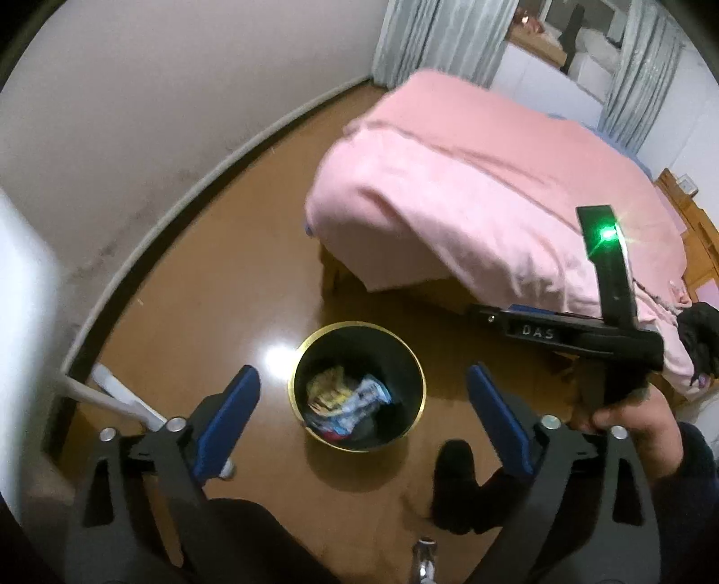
Find the dark baseboard. Give the pixel, then the depth in cm. Don't guess: give 'skip' if it isn't shown. (135, 270), 65.9 centimetres
Find a pink blanket. Give the pixel, then the depth in cm. Don't guess: give 'skip' if it isn't shown. (472, 202), 51.0 centimetres
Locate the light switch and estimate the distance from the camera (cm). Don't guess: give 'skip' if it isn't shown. skip
